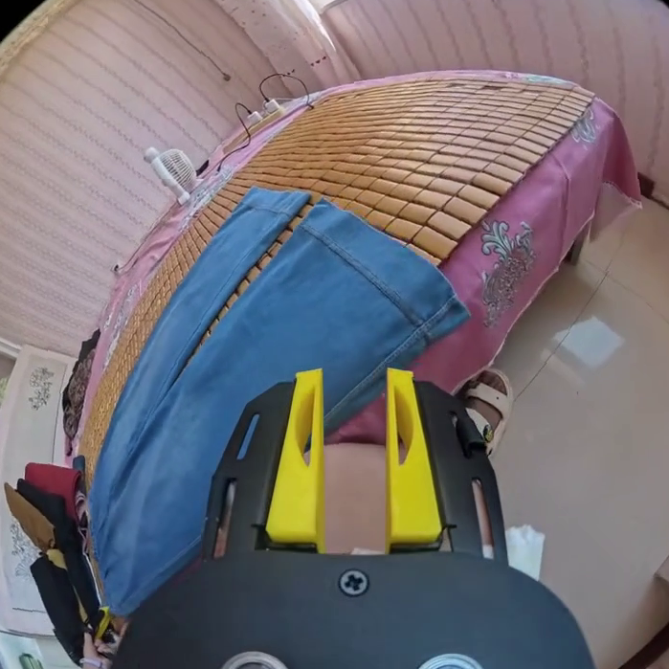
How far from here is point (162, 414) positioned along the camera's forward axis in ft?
1.29

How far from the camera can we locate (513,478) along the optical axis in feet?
1.63

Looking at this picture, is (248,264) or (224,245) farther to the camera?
(224,245)

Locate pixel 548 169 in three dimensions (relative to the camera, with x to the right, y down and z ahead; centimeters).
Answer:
(24.9, -21.2, 22.8)

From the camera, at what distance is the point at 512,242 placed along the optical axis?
0.24 m

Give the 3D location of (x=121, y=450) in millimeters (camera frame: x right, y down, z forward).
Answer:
(-520, 252, 490)

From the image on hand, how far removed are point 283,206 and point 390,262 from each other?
266 mm

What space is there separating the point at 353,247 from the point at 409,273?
7.7cm

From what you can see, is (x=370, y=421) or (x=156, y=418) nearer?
(x=370, y=421)

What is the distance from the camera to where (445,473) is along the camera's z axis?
0.210 feet

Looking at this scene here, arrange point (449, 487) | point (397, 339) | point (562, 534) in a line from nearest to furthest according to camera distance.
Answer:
point (449, 487) → point (397, 339) → point (562, 534)

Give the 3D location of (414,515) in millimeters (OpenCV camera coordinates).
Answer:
(20, 44, 55)

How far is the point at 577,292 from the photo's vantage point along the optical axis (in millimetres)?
584

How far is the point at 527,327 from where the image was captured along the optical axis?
634 mm

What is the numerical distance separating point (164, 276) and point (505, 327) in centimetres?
89.5

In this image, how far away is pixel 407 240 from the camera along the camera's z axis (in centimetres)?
26.1

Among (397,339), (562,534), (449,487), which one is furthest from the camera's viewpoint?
(562,534)

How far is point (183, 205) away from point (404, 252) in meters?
1.28

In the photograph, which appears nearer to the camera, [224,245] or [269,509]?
[269,509]

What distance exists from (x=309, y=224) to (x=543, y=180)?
0.30 m

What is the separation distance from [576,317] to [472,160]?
1.996 feet

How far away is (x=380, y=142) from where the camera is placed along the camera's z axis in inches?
15.46

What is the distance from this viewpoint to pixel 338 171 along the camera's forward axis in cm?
40.4
